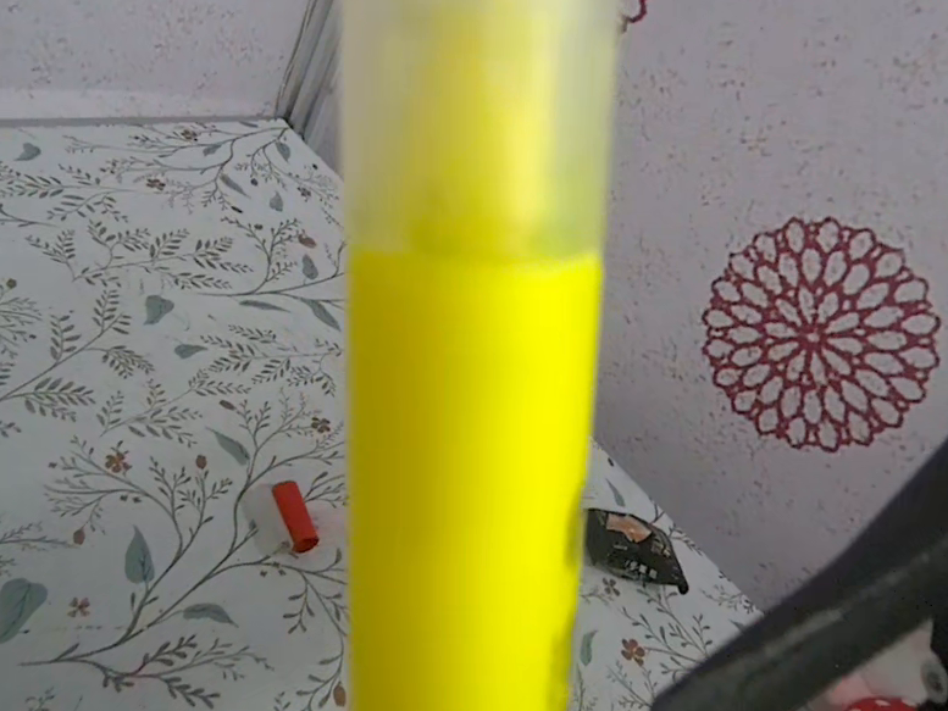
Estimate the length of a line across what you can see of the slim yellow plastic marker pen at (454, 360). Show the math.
Real size: about 1.4 cm
Edges: (350, 358), (594, 363)
Size in pixels = sqrt((594 - 350)^2 + (363 - 358)^2) = 244 px
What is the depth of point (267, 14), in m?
0.784
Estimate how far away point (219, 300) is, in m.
0.592
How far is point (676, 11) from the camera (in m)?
0.640
